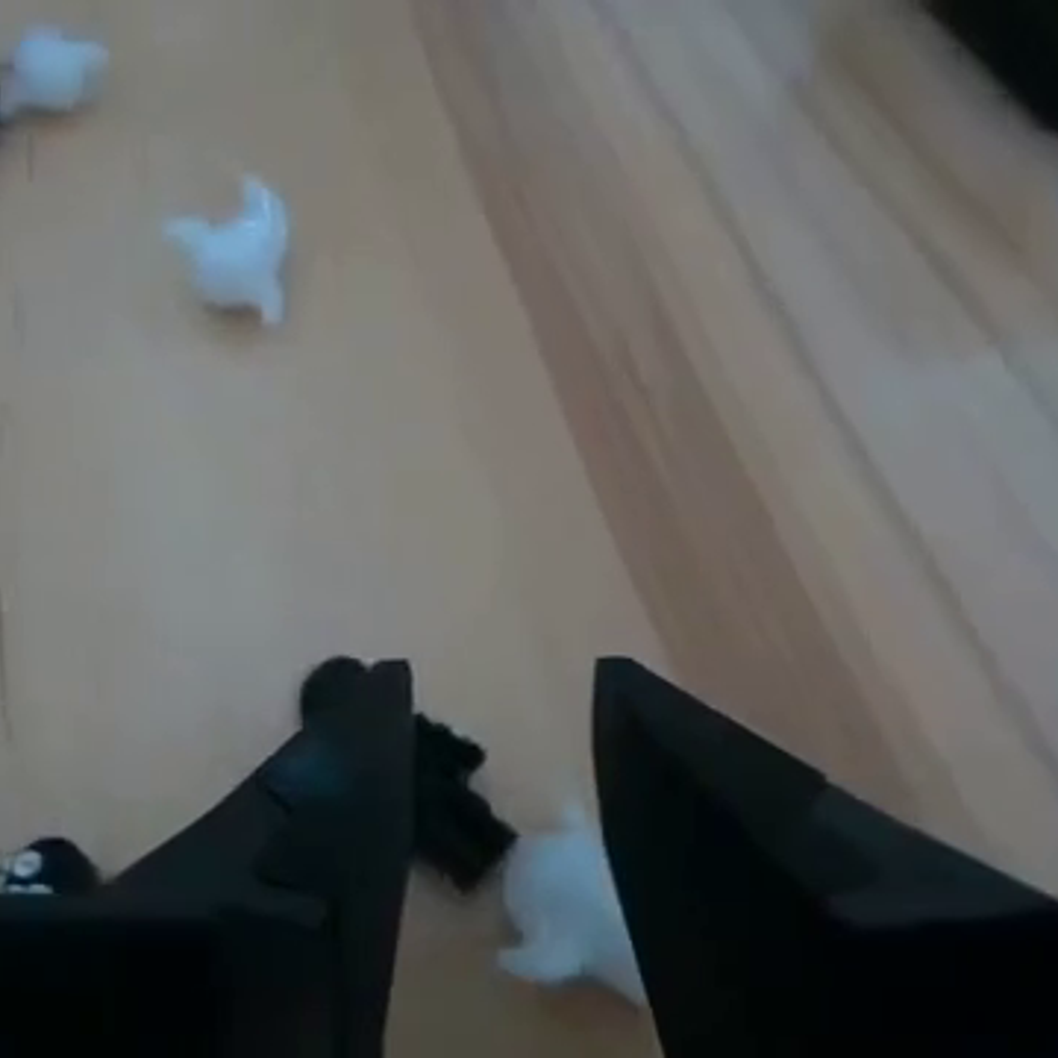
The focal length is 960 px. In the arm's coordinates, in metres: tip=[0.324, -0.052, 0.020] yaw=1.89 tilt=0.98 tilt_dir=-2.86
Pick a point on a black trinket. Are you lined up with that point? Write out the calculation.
Black trinket: pixel (451, 800)
Spot straight below the gripper: (475, 771)
Offset right in the picture ≈ -0.003 m
Offset up in the picture ≈ -0.004 m
Picture right, in the arm's axes = (cos(yaw), sin(yaw)) = (cos(1.89), sin(1.89)) = (-0.314, 0.949)
Picture up, in the arm's axes = (-sin(yaw), cos(yaw)) = (-0.949, -0.314)
Move = offset right × picture right + offset up × picture up = -0.003 × (-0.314, 0.949) + (-0.004) × (-0.949, -0.314) = (0.005, -0.002) m
New position = tip + move = (0.324, -0.052) + (0.005, -0.002) = (0.329, -0.054) m
Length of the move = √(0.005² + (-0.002)²) = 0.005 m
Lined up (within 0.02 m)? 0.005 < 0.02, so yes
